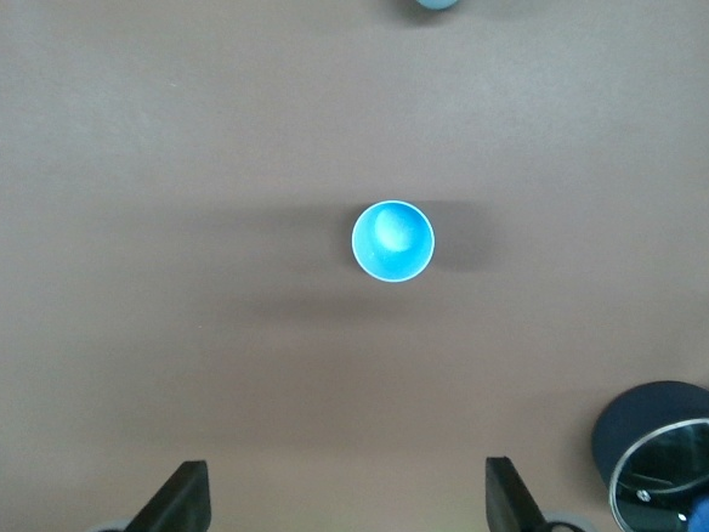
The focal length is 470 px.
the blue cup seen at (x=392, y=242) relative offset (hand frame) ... Right: 2.7 cm, up: 7.4 cm, forward: 34.4 cm.
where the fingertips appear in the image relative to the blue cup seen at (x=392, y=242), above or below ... Below.
